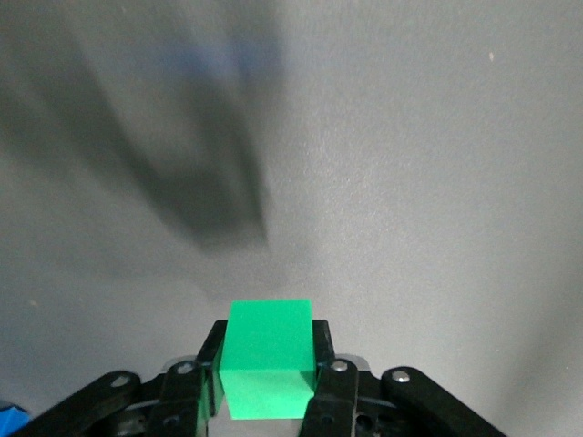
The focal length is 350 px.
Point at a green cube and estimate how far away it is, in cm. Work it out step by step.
Pixel: (269, 355)
Endpoints: (266, 299), (268, 419)
Apparent size = sqrt((268 - 266)^2 + (419 - 299)^2) = 120 px
Real size ≈ 4.7 cm
Depth = focal length * real size / apparent size = 350 * 4.7 / 120 = 13.7 cm
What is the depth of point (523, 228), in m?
0.207
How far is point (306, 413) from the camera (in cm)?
8.8
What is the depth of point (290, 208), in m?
0.174
